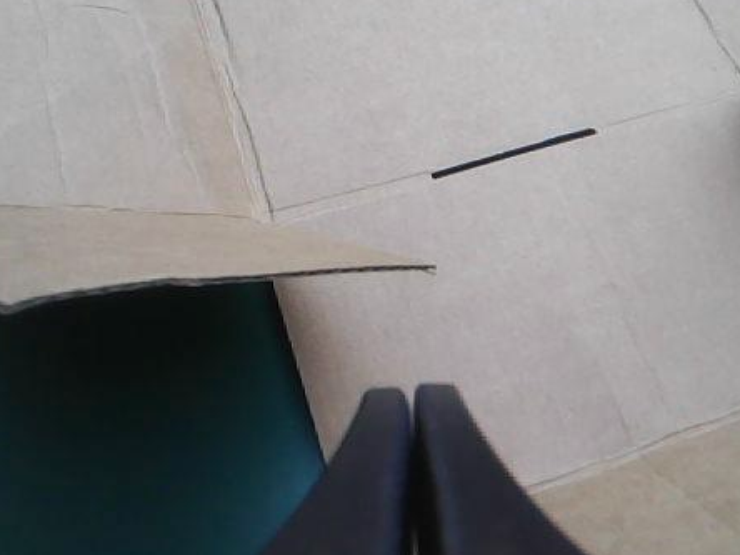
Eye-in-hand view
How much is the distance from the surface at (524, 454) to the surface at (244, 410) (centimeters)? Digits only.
7.9

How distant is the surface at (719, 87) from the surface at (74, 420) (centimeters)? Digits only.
23.1

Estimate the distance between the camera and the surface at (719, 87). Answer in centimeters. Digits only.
27.8

